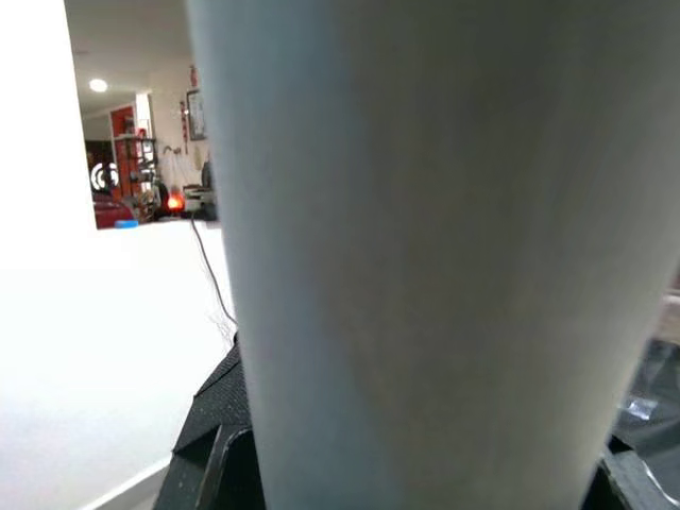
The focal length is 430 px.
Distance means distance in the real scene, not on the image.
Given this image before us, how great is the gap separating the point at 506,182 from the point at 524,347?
20 mm

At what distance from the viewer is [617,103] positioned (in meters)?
0.040

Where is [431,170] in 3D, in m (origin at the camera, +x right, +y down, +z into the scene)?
(0.009, -0.008, 0.042)

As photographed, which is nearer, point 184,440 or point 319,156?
point 319,156

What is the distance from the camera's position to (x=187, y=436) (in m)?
0.067

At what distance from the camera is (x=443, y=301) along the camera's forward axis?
1.85 inches

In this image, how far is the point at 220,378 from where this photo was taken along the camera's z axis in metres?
0.079

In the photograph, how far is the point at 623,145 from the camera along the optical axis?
4.1 centimetres

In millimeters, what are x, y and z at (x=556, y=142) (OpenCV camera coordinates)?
(20, -10, 40)

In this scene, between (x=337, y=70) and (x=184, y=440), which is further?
(x=184, y=440)

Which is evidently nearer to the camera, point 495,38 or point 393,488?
point 495,38

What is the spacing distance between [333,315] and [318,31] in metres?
0.030

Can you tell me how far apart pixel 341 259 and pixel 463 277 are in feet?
0.043

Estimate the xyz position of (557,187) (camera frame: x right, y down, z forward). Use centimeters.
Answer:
(2.1, -0.6, 4.2)

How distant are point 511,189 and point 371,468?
40 mm

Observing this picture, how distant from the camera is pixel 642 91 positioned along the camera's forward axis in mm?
40

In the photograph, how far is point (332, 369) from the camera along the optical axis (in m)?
0.053

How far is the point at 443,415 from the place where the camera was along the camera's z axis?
5.3 centimetres

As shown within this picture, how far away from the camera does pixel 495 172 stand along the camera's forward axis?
0.042 m

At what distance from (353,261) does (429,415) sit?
0.022 m
